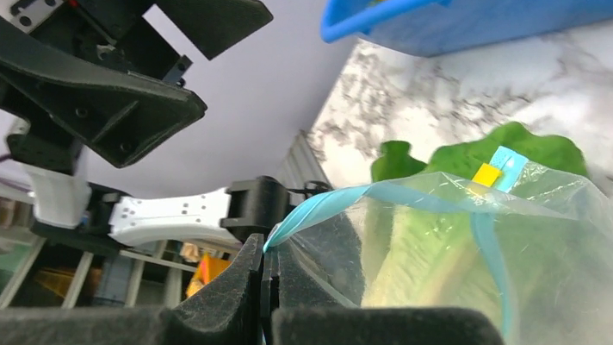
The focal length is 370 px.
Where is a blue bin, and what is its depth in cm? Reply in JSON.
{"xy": [439, 19], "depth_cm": 31.5}
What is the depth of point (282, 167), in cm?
79.4
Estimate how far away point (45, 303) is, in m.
2.165
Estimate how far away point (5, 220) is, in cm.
211.5
